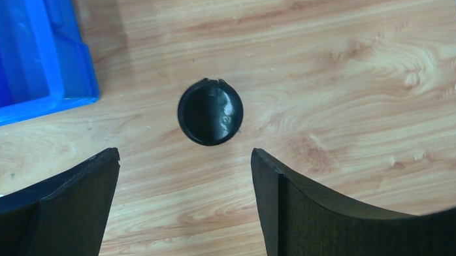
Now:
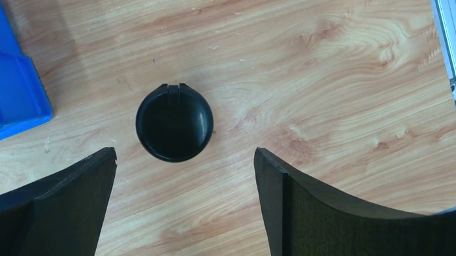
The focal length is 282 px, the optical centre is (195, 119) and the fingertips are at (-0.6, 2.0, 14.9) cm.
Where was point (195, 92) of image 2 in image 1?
[231, 89]
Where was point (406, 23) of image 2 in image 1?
[435, 51]
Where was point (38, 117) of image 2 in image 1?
[88, 97]
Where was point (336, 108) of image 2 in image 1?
[356, 124]
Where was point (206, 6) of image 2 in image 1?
[246, 16]
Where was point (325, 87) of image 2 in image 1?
[348, 102]
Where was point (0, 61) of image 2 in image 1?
[66, 46]
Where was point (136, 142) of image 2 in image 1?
[168, 130]
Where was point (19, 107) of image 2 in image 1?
[76, 86]
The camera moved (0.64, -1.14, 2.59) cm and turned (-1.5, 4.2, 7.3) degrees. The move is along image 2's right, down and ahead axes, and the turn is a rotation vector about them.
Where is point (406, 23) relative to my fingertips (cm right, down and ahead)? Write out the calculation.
Match in image 1: (435, 51)
Lens distortion: small
Corrected for the turn = (435, 51) rotated by (1.5, -4.2, -7.3) degrees = (393, 20)
Disparity in x = 393 - 406 = -13 px
Pixels from centre = 393 - 195 = 198 px
Depth = (focal length * move right - pixels from centre * move ahead) / disparity = (282 * 0.64 - 198 * 2.59) / (-13) = (180.48 - 512.82) / (-13) = -332.34 / (-13) = 25.6 cm
Right of the camera: about 19.4 cm
Down from the camera: about -8.9 cm
From the fingertips = (right, down, depth) - fingertips = (19.4, -8.9, 25.6) - (-0.6, 2.0, 14.9) = (20.0, -10.9, 10.7) cm
Between the fingers? no
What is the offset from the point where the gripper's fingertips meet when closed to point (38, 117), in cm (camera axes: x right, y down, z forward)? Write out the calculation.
Match in image 1: (88, 97)
Lens distortion: small
Corrected for the turn = (88, 97) rotated by (1.5, -4.2, -7.3) degrees = (61, 104)
Disparity in x = 61 - 38 = 23 px
Pixels from centre = 61 - 195 = -134 px
Depth = (focal length * move right - pixels from centre * move ahead) / disparity = (282 * 0.64 - (-134) * 2.59) / 23 = (180.48 - (-347.06)) / 23 = 527.54 / 23 = 22.9 cm
Right of the camera = (x - centre x) * depth / focal length = (38 - 195) * 22.9 / 282 = -12.7 cm
Down from the camera = (y - centre y) * depth / focal length = (117 - 119) * 22.9 / 282 = -0.2 cm
From the fingertips = (right, down, depth) - fingertips = (-12.7, -0.2, 22.9) - (-0.6, 2.0, 14.9) = (-12.1, -2.2, 8.0) cm
Between the fingers? no
